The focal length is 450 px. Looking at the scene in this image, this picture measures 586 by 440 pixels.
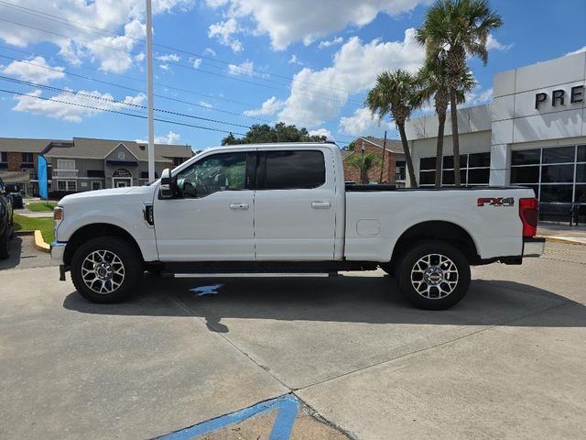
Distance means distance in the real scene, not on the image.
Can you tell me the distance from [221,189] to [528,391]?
393 cm

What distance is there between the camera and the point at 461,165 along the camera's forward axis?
2292 cm

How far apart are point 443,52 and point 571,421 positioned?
17505 millimetres

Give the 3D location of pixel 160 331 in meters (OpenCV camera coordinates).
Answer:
(-1.41, 1.19, 4.83)

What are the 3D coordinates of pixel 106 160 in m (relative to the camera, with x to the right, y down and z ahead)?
(-24.12, -7.65, 58.59)

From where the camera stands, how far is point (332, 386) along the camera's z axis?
3.53 metres

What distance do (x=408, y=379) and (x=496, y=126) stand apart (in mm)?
19185

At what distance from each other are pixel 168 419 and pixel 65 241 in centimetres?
356

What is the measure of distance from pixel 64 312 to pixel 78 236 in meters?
1.01

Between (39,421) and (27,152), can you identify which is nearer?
(39,421)

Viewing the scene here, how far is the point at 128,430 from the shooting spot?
9.64ft

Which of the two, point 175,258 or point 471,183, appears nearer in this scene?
point 175,258

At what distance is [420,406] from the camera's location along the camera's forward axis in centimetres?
323

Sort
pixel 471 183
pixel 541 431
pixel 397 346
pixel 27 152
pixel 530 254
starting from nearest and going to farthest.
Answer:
pixel 541 431, pixel 397 346, pixel 530 254, pixel 471 183, pixel 27 152

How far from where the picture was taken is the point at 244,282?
698 centimetres

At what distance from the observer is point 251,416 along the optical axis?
10.1 ft

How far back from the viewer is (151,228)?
5.71 meters

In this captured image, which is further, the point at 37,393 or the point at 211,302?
the point at 211,302

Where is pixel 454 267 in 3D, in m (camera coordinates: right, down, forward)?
(1.96, 0.57, 5.50)

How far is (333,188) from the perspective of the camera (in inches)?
221

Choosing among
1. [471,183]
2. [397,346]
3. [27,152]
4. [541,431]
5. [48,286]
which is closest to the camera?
[541,431]

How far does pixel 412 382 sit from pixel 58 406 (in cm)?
265

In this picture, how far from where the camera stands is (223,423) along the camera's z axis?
301 centimetres
